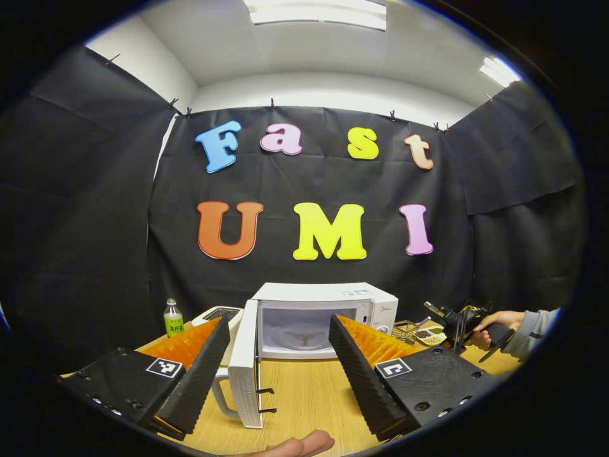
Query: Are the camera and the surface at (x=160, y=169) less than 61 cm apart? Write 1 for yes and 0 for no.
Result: 0
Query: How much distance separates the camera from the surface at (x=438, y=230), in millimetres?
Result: It's roughly 942 mm from the lens.
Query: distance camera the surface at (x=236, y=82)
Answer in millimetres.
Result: About 1075 mm.
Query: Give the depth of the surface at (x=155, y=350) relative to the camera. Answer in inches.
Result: Maybe 2.7 in.
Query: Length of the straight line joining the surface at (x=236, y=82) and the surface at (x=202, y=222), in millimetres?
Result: roughly 1241 mm
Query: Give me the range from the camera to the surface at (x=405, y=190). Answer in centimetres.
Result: Roughly 97.4 cm from the viewpoint.
